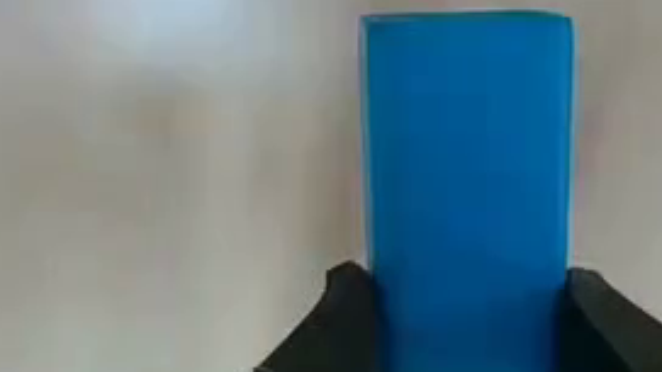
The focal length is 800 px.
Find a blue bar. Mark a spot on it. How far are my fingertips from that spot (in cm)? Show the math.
Where the fingertips would meet: at (483, 311), depth ≈ 10.9 cm
Blue bar: at (466, 69), depth ≈ 9.3 cm
Forward = object depth - fingertip depth = 9.3 - 10.9 = -1.6 cm
Right of the fingertips ≈ -0.4 cm
Down from the fingertips ≈ -3.1 cm
Straight-line distance = √(forward² + right² + down²) = √((-1.6)² + (-0.4)² + (-3.1)²) = 3.5 cm
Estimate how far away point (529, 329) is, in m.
0.099
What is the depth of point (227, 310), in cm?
15.8
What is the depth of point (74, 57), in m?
0.143
